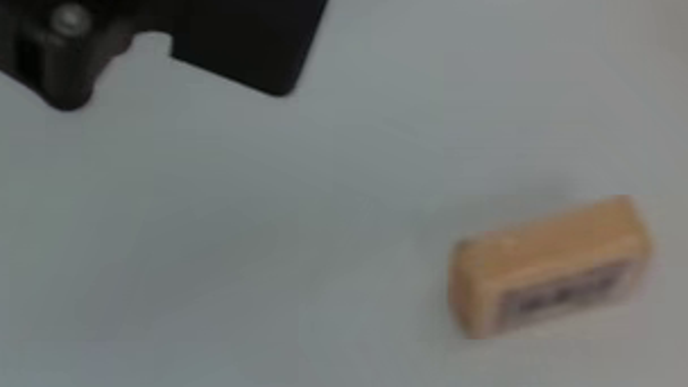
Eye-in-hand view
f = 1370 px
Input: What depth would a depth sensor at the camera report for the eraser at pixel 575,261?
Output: ~23.2 centimetres
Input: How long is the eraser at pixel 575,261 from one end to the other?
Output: ~3.5 centimetres
